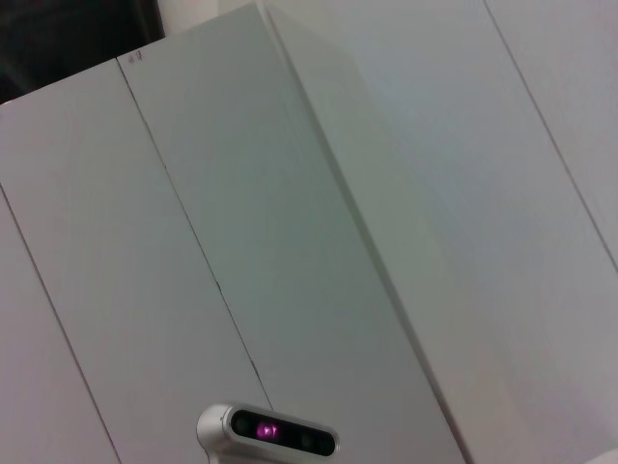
I wonder if the surface at (x=4, y=126) is further away from the camera than the surface at (x=588, y=426).
Answer:
yes
Which one is farther, camera-wise: the surface at (x=248, y=247) or the surface at (x=579, y=15)? Reply in plain English.
Answer:
The surface at (x=248, y=247) is deeper.
If I drew a straight line from the surface at (x=4, y=126) to the surface at (x=157, y=202), how long would it be? [feet] Reply in plain English.
Answer:
Around 1.3 feet.
What depth does the camera see the surface at (x=131, y=443) at? [feet] Reply in plain English.
Answer:
It's about 4.5 feet away.
What is the distance between the camera and the surface at (x=87, y=276)? [feet] Reply in plain English.
Answer:
It's roughly 4.5 feet from the lens.
I need to know if the surface at (x=157, y=202) is closer than 10 feet to the camera.
Answer:
yes
How far off is the surface at (x=588, y=426) from the surface at (x=579, y=15)? [feet] Reply in plain English.
Answer:
1.7 feet or so.
